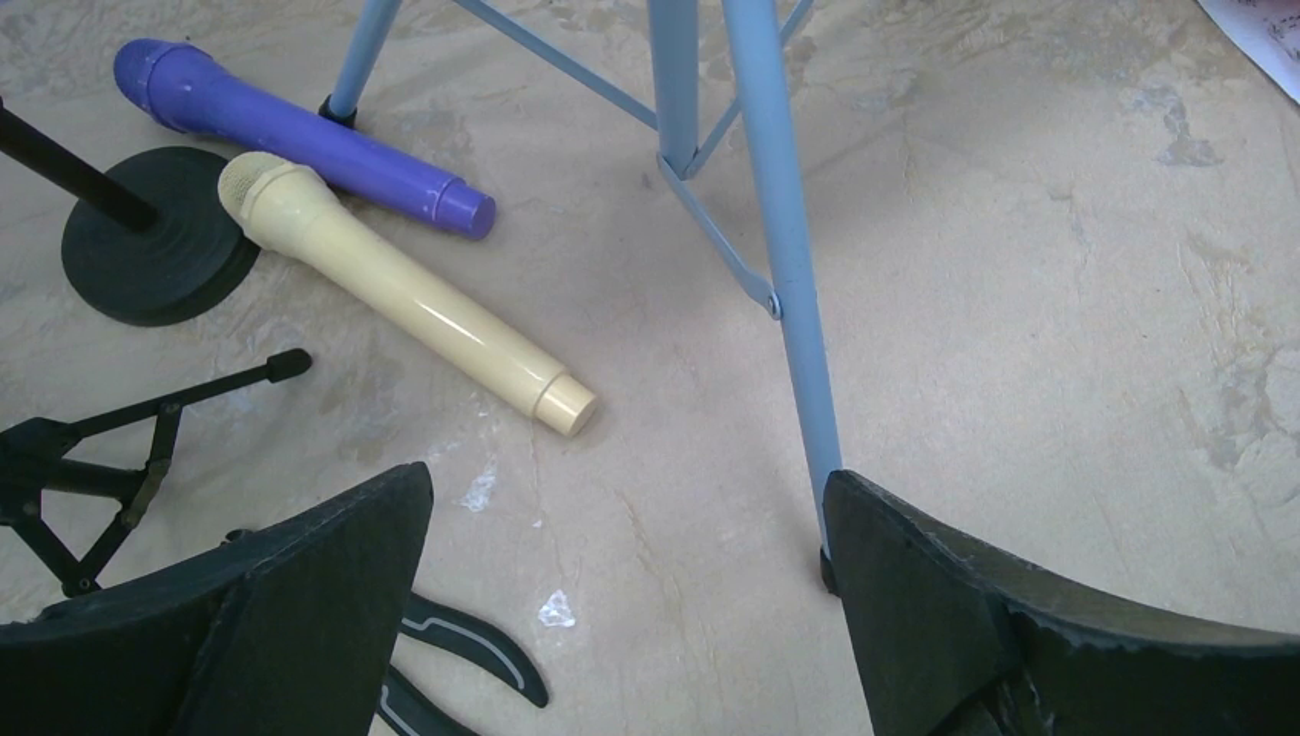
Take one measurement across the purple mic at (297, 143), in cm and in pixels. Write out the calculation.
True span ≈ 23.3 cm
Edge pixels: (116, 55), (485, 236)
Span in pixels = sqrt((485 - 116)^2 + (236 - 55)^2) = 411 px
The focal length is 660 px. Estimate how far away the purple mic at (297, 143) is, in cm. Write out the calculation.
Depth = focal length * true span / span in pixels = 660 * 23.3 / 411 = 37.4 cm
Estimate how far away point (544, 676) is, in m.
0.304
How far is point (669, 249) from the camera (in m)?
0.365
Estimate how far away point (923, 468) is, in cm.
32.2
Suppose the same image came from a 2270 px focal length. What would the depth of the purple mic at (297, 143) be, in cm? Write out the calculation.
Depth = focal length * true span / span in pixels = 2270 * 23.3 / 411 = 128.7 cm
